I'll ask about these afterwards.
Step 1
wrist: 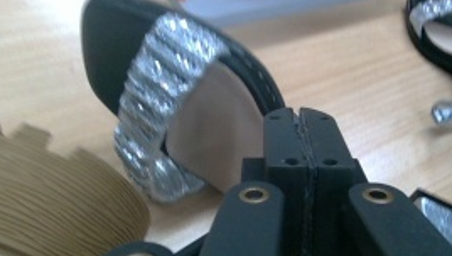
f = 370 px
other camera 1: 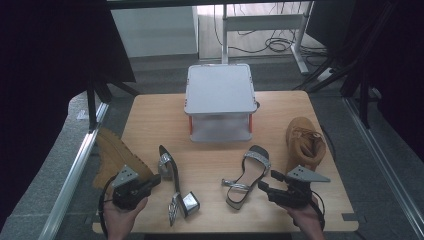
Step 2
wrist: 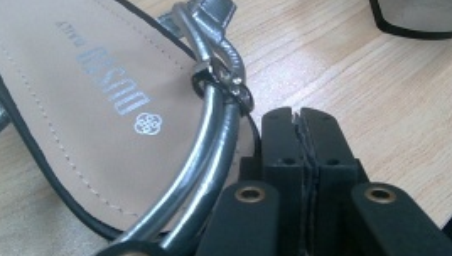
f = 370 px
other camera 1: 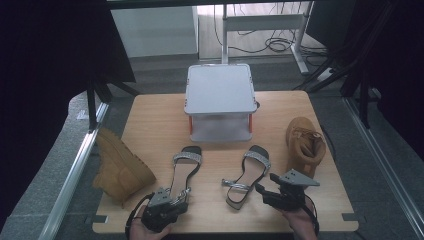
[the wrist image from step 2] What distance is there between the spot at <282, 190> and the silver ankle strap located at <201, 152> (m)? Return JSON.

{"result_m": 0.021}

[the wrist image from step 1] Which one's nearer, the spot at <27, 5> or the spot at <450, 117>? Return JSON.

{"result": "spot at <450, 117>"}

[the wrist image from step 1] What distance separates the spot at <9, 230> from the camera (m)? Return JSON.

{"result_m": 0.121}

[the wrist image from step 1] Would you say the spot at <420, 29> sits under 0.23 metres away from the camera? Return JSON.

{"result": false}

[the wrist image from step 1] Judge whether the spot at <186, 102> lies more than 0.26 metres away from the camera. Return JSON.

{"result": false}

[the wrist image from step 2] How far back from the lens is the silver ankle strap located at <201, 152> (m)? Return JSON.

{"result_m": 0.089}

